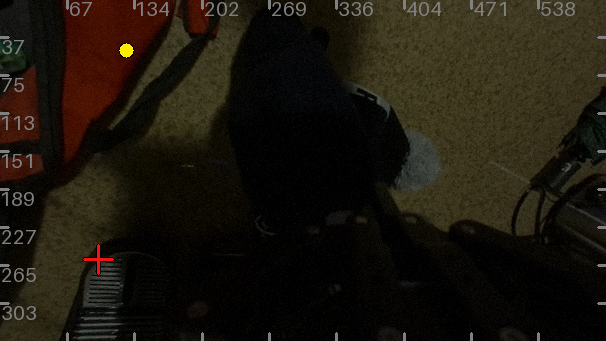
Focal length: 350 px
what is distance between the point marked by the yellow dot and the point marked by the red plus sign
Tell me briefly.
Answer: Somewhere around 0.221 m.
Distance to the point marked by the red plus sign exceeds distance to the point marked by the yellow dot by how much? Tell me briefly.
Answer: Just about 0.089 m.
